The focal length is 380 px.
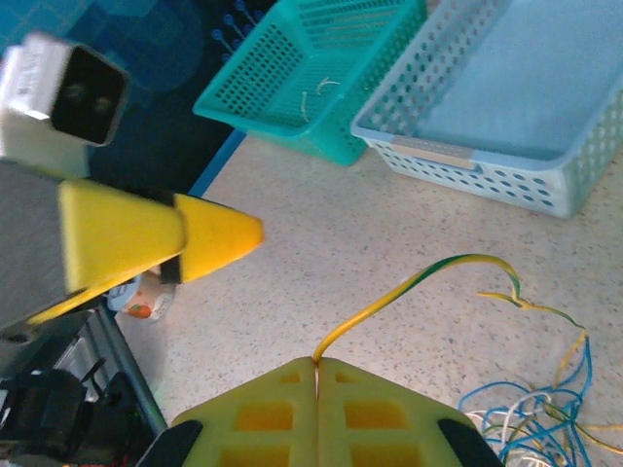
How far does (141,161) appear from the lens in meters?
0.686

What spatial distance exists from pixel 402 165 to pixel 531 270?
163 millimetres

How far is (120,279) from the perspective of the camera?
12.8 cm

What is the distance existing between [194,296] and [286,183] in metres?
0.211

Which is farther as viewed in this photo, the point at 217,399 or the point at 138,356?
the point at 138,356

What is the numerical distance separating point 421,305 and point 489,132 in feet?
0.626

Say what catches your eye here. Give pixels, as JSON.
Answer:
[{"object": "yellow wire", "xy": [419, 275]}]

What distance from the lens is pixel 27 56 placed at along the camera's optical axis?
169 millimetres

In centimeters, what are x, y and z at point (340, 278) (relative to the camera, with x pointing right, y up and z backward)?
(2.9, -4.4, -40.7)

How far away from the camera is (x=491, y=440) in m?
0.258

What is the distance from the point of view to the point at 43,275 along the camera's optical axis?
0.115m

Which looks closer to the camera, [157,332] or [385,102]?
[385,102]

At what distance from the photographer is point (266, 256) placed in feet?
1.638

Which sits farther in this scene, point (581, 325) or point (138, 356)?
point (138, 356)

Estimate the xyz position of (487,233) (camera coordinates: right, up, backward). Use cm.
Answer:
(15.4, 0.3, -33.5)

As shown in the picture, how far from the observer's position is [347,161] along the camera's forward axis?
477 millimetres

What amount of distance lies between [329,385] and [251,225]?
16.3 cm

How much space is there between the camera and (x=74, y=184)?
0.117 meters
